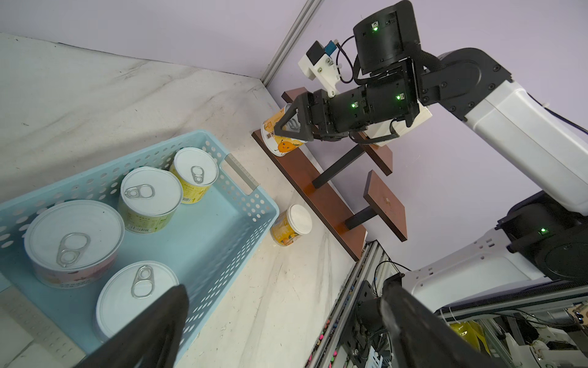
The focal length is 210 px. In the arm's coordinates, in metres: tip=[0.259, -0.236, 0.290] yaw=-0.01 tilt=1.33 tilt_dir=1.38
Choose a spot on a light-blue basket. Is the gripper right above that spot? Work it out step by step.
Light-blue basket: pixel (213, 234)
Going straight down, the gripper lands at: (152, 366)
Offset right in the picture ≈ 0.024 m
Offset up in the picture ≈ 0.175 m
Picture right, in the arm's axes = (cos(yaw), sin(yaw)) = (cos(-0.01), sin(-0.01)) = (1.000, -0.010)
Picture up, in the arm's axes = (-sin(yaw), cos(yaw)) = (0.010, 1.000)
Move = offset right × picture right + offset up × picture up = 0.024 × (1.000, -0.010) + 0.175 × (0.010, 1.000) = (0.026, 0.175) m
Goal = tip + move = (0.259, -0.236) + (0.026, 0.175) = (0.285, -0.061) m
Distance to move = √(0.026² + 0.175²) = 0.177 m
Lined up (within 0.02 m)? 0.177 ≥ 0.02, so no
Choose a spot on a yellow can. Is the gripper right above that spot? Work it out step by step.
Yellow can: pixel (194, 167)
Going straight down, the gripper lands at: (152, 366)
Offset right in the picture ≈ -0.052 m, after correcting for the viewing angle (in raw pixels, the point is right of the landing spot)
Offset up in the picture ≈ 0.237 m
Picture right, in the arm's axes = (cos(yaw), sin(yaw)) = (cos(-0.01), sin(-0.01)) = (1.000, -0.010)
Picture up, in the arm's axes = (-sin(yaw), cos(yaw)) = (0.010, 1.000)
Move = offset right × picture right + offset up × picture up = -0.052 × (1.000, -0.010) + 0.237 × (0.010, 1.000) = (-0.050, 0.238) m
Goal = tip + move = (0.259, -0.236) + (-0.050, 0.238) = (0.209, 0.002) m
Distance to move = √((-0.050)² + 0.238²) = 0.243 m
Lined up (within 0.02 m)? 0.243 ≥ 0.02, so no
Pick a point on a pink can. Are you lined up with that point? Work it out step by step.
Pink can: pixel (74, 235)
Going straight down, the gripper lands at: (152, 366)
Offset right in the picture ≈ -0.130 m
Offset up in the picture ≈ 0.085 m
Picture right, in the arm's axes = (cos(yaw), sin(yaw)) = (cos(-0.01), sin(-0.01)) = (1.000, -0.010)
Picture up, in the arm's axes = (-sin(yaw), cos(yaw)) = (0.010, 1.000)
Move = offset right × picture right + offset up × picture up = -0.130 × (1.000, -0.010) + 0.085 × (0.010, 1.000) = (-0.129, 0.086) m
Goal = tip + move = (0.259, -0.236) + (-0.129, 0.086) = (0.130, -0.150) m
Distance to move = √((-0.129)² + 0.086²) = 0.155 m
Lined up (within 0.02 m)? 0.155 ≥ 0.02, so no
